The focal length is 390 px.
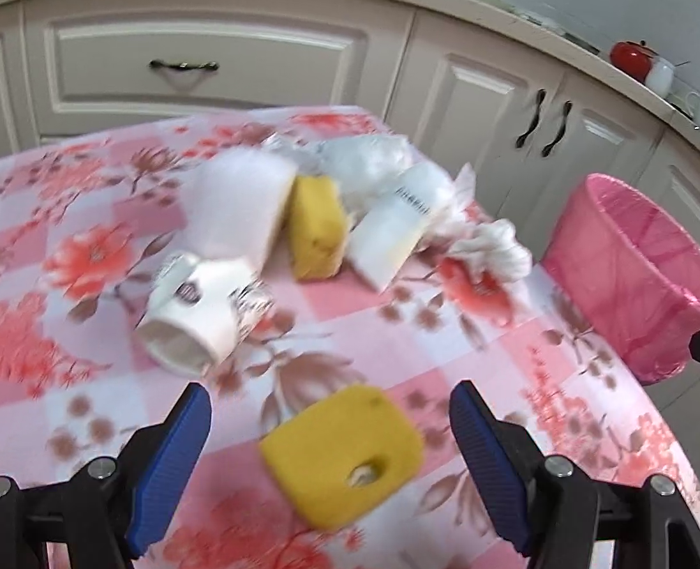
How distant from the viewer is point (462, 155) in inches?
28.04

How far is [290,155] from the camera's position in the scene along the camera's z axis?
0.333 metres

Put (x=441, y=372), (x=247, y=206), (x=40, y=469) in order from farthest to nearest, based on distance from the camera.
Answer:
1. (x=441, y=372)
2. (x=247, y=206)
3. (x=40, y=469)

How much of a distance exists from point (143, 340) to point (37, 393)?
76mm

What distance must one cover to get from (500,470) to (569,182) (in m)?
0.841

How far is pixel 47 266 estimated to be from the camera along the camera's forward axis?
0.724 ft

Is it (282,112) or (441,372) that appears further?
(282,112)

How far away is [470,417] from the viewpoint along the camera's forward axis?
0.101 m

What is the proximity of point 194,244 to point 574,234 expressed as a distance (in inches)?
13.54

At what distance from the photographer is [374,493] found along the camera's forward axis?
0.151m

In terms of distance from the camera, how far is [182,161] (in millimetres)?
338

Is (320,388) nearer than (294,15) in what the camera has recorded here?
Yes

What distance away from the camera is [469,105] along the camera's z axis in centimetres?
63.4

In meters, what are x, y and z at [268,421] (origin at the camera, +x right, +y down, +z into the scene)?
(-0.042, 0.071, 0.193)

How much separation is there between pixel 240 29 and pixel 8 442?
0.642 metres

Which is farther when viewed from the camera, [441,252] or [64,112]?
[64,112]

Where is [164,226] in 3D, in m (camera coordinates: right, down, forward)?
(-0.140, -0.044, 0.273)

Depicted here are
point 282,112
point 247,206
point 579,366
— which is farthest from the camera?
point 282,112

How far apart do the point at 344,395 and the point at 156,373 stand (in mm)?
105

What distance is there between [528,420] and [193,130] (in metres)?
0.414

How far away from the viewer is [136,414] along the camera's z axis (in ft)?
0.574

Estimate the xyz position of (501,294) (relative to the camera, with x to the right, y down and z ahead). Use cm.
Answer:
(12.4, 0.8, 30.6)

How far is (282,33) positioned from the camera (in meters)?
0.543
